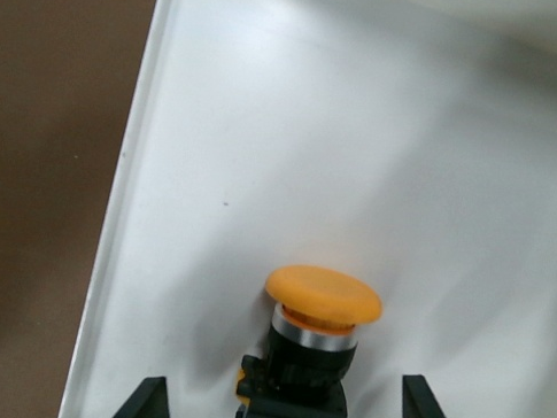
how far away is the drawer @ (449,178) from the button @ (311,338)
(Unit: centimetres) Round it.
8
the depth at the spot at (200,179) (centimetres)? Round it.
16
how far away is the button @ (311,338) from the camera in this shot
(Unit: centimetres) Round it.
13
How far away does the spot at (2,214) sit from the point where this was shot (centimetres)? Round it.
38
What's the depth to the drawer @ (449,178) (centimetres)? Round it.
16
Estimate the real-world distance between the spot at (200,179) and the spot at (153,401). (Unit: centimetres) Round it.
7
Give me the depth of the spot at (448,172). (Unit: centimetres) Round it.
16
